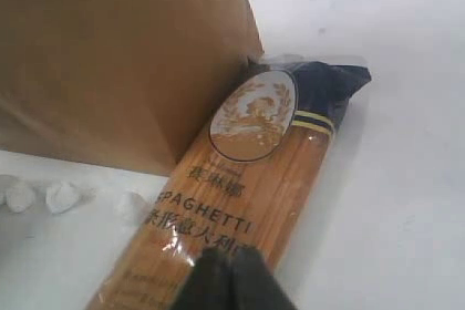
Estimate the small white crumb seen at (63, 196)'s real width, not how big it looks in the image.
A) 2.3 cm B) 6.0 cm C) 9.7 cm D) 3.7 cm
A) 2.3 cm
